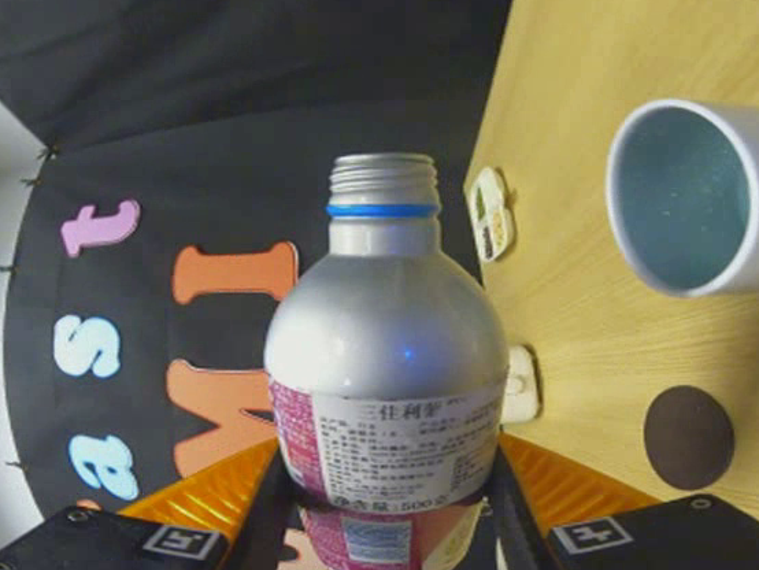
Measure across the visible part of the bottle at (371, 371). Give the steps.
True span ≈ 5.8 cm
Edge pixels: (270, 389), (506, 349)
Span in pixels = √((506 − 270)² + (389 − 349)²) = 239 px
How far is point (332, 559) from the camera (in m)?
0.12
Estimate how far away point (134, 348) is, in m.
0.96
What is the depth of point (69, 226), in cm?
102.3
